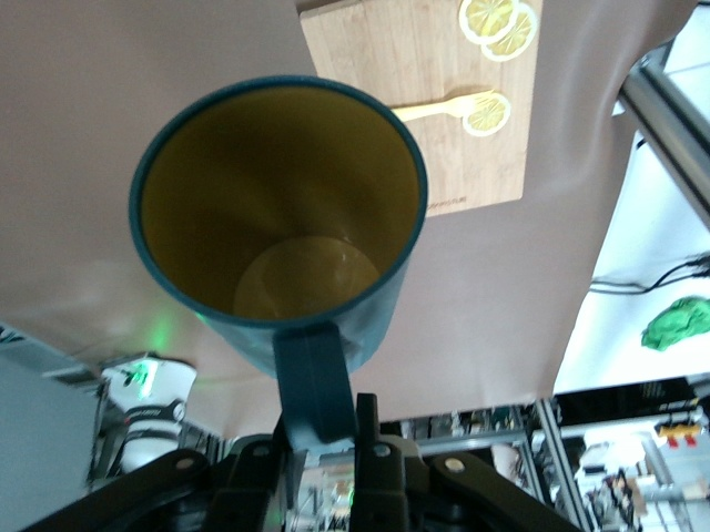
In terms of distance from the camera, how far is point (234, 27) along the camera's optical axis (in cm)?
44.0

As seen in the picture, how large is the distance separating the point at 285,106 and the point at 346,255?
0.269 ft

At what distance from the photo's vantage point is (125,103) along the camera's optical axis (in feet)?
1.642

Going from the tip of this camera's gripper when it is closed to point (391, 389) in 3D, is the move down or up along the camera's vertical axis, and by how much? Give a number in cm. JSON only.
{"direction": "down", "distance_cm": 30.1}

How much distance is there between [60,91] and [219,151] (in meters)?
0.468

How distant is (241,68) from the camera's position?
47.4cm

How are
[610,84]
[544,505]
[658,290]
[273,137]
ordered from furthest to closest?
[658,290] > [610,84] > [273,137] > [544,505]

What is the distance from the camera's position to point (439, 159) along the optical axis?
1.898ft

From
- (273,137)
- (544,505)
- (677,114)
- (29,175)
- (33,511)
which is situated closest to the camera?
(544,505)

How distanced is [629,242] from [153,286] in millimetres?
884

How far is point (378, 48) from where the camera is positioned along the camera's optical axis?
45.1 centimetres

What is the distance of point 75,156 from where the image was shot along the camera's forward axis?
21.85 inches

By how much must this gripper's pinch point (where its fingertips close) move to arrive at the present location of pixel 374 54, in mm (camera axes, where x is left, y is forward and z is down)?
(-27, 292, -292)

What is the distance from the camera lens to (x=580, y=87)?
510 mm

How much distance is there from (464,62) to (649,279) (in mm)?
699

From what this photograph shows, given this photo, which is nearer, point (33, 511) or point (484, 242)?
point (484, 242)

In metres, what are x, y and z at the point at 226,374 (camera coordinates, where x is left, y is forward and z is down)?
(0.351, 1.145, 0.276)

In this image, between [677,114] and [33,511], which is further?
[33,511]

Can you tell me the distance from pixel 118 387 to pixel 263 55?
90.7 cm

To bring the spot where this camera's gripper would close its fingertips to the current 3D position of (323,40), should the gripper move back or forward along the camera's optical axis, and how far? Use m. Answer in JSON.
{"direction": "forward", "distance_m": 0.277}

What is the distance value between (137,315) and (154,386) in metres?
0.224

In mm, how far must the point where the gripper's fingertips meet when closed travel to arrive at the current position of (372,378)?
1092

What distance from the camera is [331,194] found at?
0.185 m

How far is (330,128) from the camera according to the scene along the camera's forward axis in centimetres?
15.3

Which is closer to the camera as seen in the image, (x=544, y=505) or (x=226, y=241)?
(x=544, y=505)

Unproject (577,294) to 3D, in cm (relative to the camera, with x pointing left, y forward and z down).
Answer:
(-47.0, 91.7, 5.1)

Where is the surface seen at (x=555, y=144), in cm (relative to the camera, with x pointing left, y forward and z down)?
(-26.6, 57.8, -17.1)
